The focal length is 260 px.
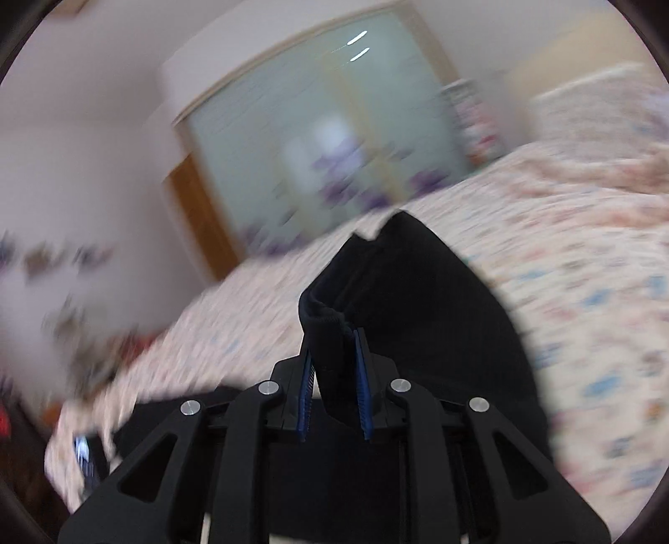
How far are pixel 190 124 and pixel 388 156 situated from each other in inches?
82.84

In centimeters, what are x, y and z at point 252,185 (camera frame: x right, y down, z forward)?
(-78.3, -82.9, 227.0)

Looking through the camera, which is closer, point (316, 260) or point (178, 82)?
point (316, 260)

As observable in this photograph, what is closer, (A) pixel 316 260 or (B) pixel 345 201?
(A) pixel 316 260

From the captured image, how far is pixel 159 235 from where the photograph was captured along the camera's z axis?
2769mm

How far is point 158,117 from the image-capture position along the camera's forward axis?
2.62 metres

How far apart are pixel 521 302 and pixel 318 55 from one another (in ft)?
8.12

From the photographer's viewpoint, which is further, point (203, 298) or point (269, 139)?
point (269, 139)

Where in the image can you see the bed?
[585, 250]

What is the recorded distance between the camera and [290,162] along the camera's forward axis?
84.05 inches

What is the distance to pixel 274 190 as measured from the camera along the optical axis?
7.392 feet

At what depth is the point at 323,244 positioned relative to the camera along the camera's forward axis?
1.26m

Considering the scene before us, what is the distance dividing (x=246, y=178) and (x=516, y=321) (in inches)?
96.38

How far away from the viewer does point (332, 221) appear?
2.27 m

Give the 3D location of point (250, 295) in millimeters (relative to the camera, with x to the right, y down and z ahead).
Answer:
(-327, 91, 965)

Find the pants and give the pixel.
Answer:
(418, 301)

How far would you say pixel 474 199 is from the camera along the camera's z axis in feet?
2.67

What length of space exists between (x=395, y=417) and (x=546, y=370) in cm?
24.4

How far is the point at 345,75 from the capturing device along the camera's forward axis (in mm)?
1757
